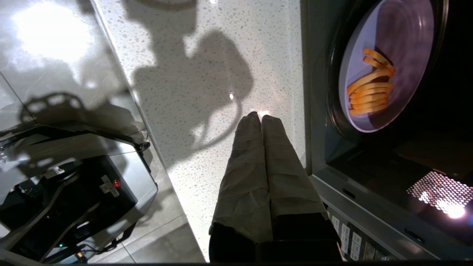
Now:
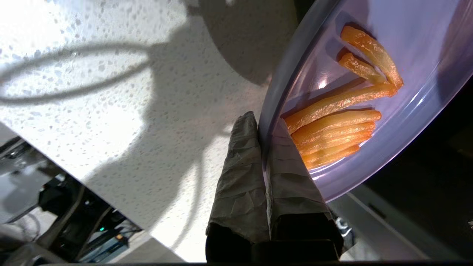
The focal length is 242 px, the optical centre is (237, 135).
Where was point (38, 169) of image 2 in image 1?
[17, 166]
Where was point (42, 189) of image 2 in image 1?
[12, 189]
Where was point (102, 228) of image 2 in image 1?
[61, 244]
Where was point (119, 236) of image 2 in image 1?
[79, 254]
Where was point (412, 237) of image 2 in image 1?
[372, 206]
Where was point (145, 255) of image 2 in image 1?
out of view
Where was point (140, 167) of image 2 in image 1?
[188, 137]
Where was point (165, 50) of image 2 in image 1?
[228, 58]
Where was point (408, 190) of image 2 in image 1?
[369, 177]
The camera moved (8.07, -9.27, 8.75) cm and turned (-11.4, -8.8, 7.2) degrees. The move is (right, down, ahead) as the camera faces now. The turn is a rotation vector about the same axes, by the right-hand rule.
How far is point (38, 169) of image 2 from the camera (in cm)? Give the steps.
In image 1: (17, 166)
Lens distortion: small
Without the rotation = (17, 166) rotated by (11.4, 8.8, -7.2) degrees = (81, 139)
Shift in x = 81 − 38 = 43 px
Pixels from centre = 81 − 237 = -156 px
Depth = (focal length × move right − pixels from centre × move ahead) ÷ shift = (242 × 8.07 − (-156) × 8.75) ÷ 43 = (1952.94 − (-1365)) ÷ 43 = 3317.94 ÷ 43 = 77.2 cm
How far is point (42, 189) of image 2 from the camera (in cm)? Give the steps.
In image 1: (12, 189)
Lens distortion: small
Without the rotation = (12, 189) rotated by (11.4, 8.8, -7.2) degrees = (83, 158)
Shift in x = 83 − 42 = 41 px
Pixels from centre = 83 − 237 = -154 px
Depth = (focal length × move right − pixels from centre × move ahead) ÷ shift = (242 × 8.07 − (-154) × 8.75) ÷ 41 = (1952.94 − (-1347.5)) ÷ 41 = 3300.44 ÷ 41 = 80.5 cm
